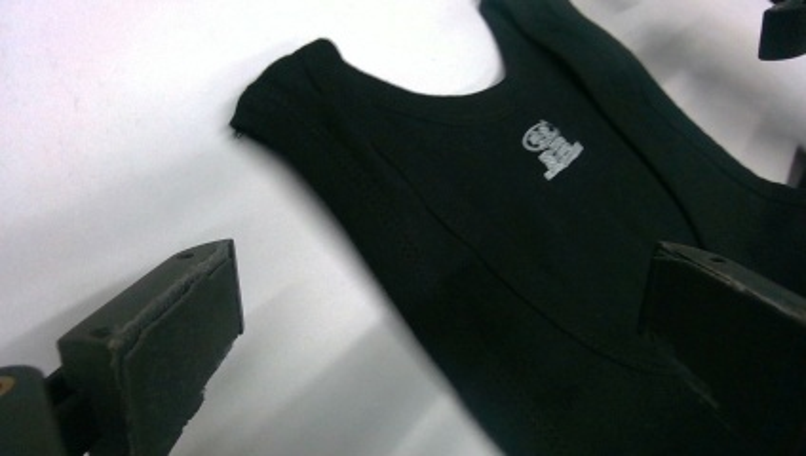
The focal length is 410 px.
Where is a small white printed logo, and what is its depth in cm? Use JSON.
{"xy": [544, 141], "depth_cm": 18.5}
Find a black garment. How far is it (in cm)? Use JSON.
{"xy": [504, 251], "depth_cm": 14.9}
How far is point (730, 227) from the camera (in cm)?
19.9
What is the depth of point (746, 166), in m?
0.240
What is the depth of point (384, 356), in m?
0.121
